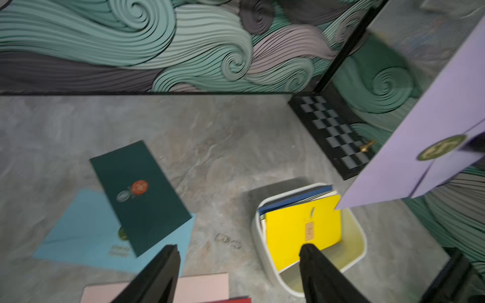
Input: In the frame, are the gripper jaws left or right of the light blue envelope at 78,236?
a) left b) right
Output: b
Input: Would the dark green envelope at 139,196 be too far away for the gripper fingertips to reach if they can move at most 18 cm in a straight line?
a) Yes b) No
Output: a
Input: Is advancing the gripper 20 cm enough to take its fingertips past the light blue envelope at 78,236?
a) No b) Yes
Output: b
